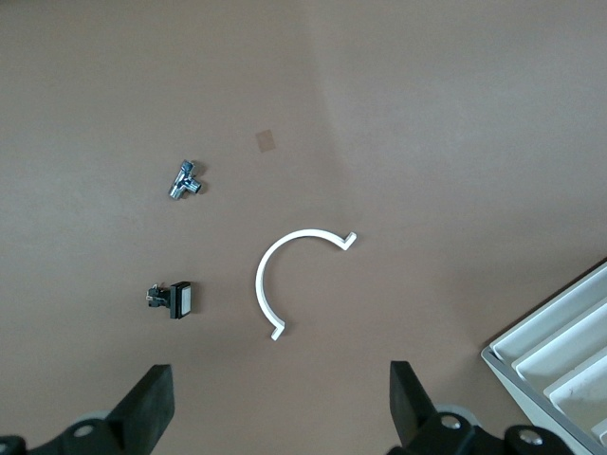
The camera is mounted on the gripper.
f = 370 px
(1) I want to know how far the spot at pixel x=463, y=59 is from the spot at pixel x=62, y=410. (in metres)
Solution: Around 0.820 metres.
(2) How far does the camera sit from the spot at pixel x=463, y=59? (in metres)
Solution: It's roughly 0.535 metres from the lens.
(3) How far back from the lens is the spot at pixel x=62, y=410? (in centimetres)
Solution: Somewhere near 57.8 centimetres.
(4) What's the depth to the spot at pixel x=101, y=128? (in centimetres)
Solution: Roughly 54.5 centimetres from the viewpoint.
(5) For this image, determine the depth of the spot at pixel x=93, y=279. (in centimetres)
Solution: I'd say 56.3 centimetres.
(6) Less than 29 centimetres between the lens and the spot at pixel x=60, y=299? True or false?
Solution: false
